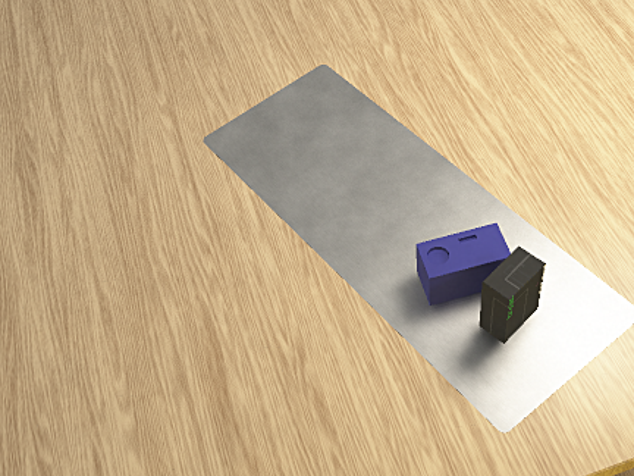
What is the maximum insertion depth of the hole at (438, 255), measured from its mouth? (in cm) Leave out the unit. 0.5
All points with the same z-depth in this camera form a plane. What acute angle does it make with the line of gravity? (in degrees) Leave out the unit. 52
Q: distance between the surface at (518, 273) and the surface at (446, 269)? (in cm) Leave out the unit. 8.6
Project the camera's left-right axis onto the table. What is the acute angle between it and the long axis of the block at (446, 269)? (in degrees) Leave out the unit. 13
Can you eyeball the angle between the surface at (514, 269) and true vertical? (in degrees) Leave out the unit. 90
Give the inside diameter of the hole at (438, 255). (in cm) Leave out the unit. 2.5
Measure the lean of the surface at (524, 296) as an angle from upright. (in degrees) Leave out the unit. 1
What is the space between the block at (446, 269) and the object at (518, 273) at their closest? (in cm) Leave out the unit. 1.1
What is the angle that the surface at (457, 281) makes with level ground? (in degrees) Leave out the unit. 90
